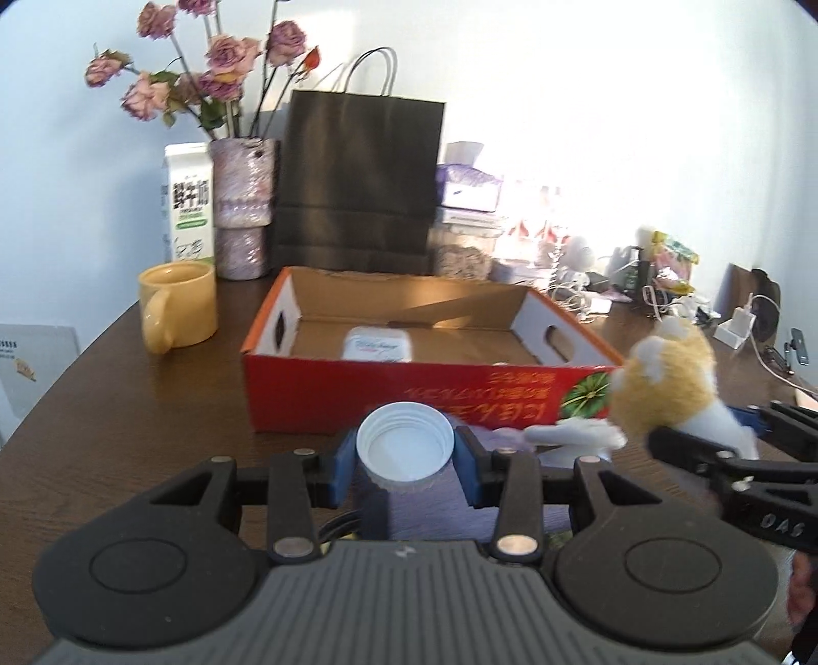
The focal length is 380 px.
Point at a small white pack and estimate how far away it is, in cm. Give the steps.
Location: (377, 345)
Endpoints: (343, 343), (411, 346)
Size in the image = √((411 − 343)² + (346 − 343)²) = 68 px
True size ≈ 6.3 cm
Distance = focal length × true size / size in the image = 380 × 6.3 / 68 = 35.2 cm
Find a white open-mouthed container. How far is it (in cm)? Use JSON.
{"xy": [404, 444], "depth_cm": 13.7}
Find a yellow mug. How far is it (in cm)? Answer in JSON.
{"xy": [176, 306], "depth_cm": 35.5}
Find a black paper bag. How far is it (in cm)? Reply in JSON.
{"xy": [357, 179], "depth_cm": 57.3}
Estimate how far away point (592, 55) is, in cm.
60.0
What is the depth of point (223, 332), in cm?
43.0
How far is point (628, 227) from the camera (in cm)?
80.3
